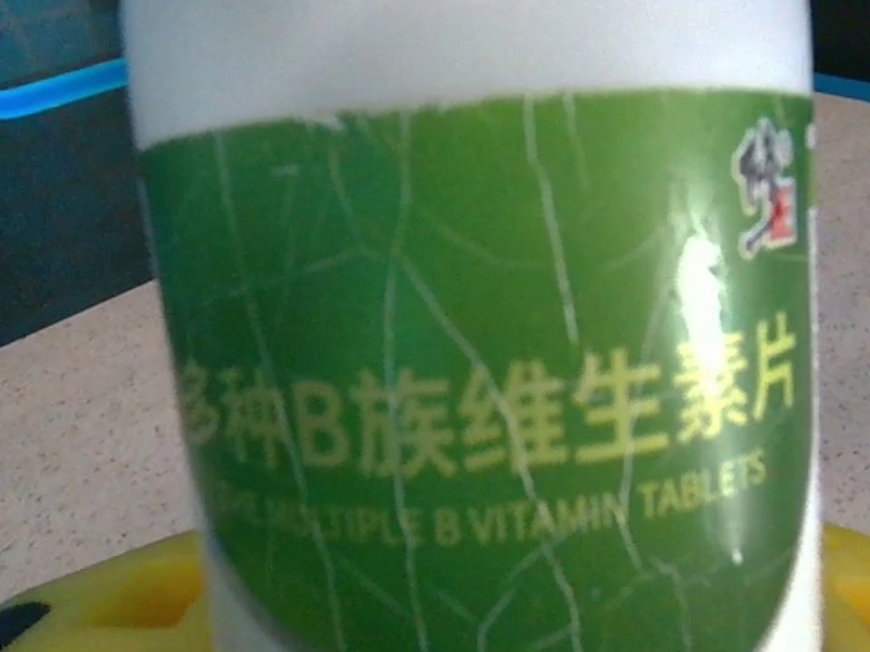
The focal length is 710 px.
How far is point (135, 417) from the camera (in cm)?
40.6
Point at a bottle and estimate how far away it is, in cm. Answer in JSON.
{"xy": [470, 100], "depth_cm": 4.5}
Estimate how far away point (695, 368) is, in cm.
4.9
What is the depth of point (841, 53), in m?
0.706
